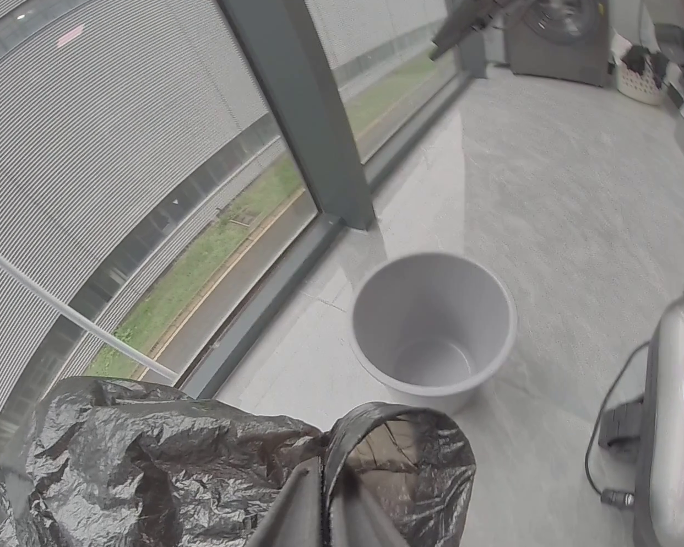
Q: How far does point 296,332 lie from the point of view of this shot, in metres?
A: 0.696m
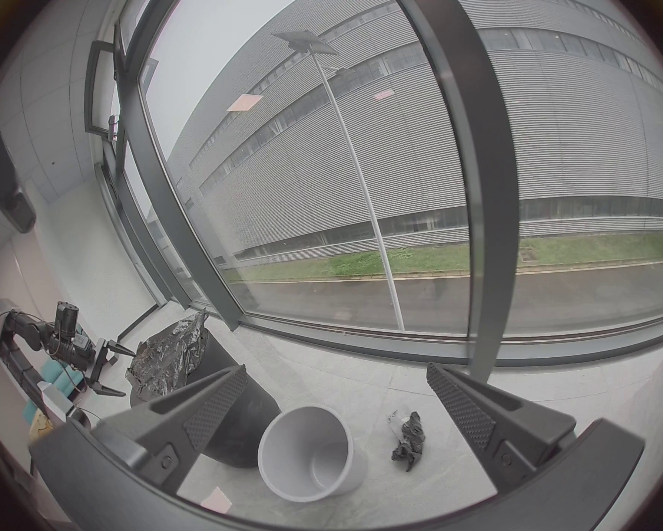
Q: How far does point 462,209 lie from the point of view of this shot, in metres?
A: 0.393m
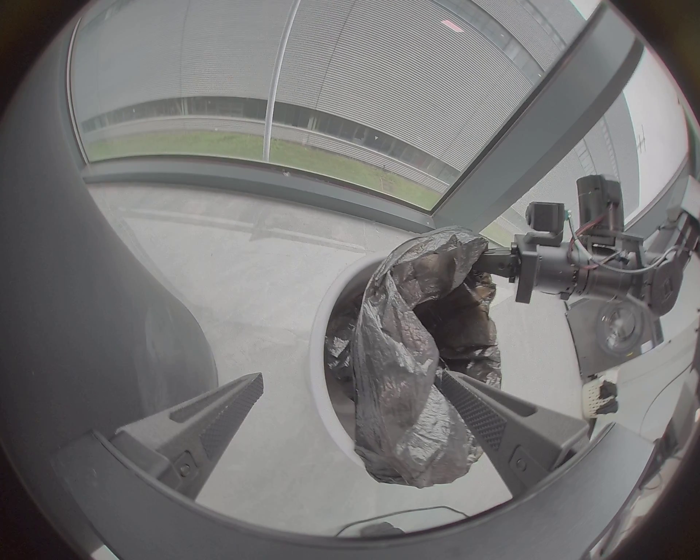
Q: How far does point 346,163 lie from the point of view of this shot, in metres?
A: 0.481m
